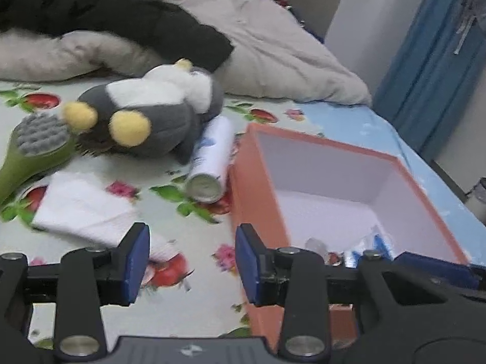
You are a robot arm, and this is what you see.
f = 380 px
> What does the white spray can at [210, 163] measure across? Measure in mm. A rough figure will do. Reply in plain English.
Width-wise, the white spray can at [210, 163] comes in at 60 millimeters.
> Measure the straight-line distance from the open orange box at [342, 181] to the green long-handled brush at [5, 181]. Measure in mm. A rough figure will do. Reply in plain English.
The vector from the open orange box at [342, 181] to the green long-handled brush at [5, 181] has a length of 559 millimeters.
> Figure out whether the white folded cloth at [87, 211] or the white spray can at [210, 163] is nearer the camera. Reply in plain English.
Of the white folded cloth at [87, 211] and the white spray can at [210, 163], the one nearer the lens is the white folded cloth.
